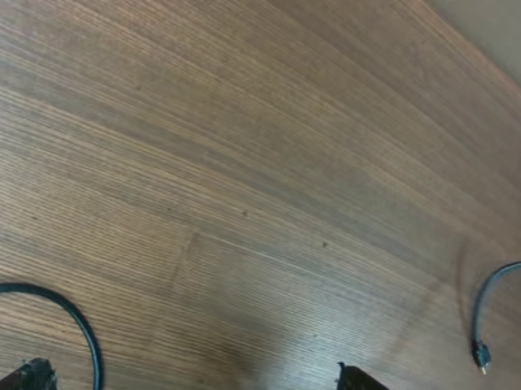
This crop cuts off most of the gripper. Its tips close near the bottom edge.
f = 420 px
**Question:** How far is the fingertip position from the small plug at (479,349)?
**Answer:** 44.9 cm

